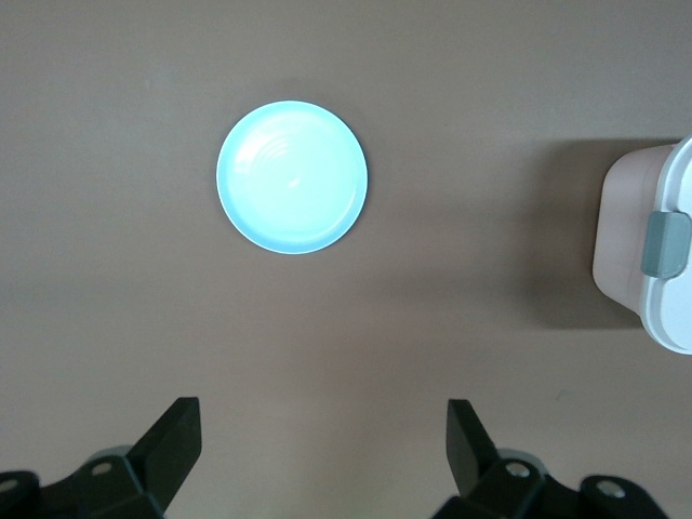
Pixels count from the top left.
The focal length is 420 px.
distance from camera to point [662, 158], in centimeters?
around 42.4 centimeters
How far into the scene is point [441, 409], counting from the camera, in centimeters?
around 60.9 centimeters
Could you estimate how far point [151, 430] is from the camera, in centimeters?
around 12.4 centimeters
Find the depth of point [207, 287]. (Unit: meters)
around 0.560 meters
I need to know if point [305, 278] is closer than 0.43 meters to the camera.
no
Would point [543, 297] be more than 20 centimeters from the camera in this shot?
yes
